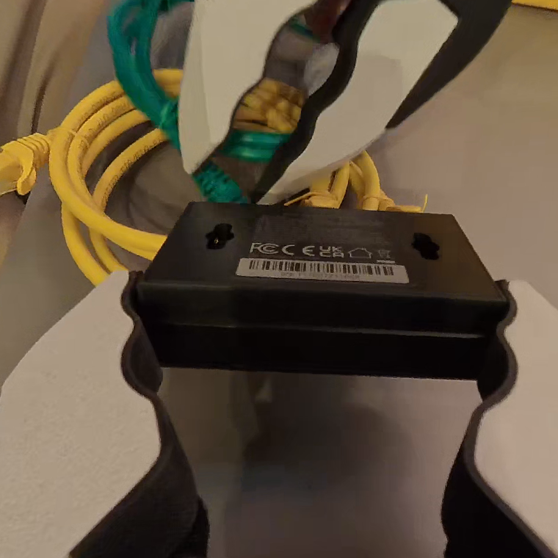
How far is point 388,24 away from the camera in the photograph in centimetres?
16.1

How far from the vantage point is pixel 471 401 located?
0.169m

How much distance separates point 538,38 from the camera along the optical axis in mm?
289

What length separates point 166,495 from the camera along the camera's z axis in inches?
2.73

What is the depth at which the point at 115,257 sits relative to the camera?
0.193 m

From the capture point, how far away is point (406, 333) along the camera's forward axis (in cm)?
11.1

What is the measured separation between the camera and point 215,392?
0.177m

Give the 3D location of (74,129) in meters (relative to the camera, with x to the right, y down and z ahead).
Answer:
(-0.081, -0.059, 0.211)

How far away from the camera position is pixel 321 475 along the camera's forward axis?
158 mm

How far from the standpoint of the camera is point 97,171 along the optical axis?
239mm

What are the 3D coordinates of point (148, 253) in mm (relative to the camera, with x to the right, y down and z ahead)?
(-44, -8, 174)
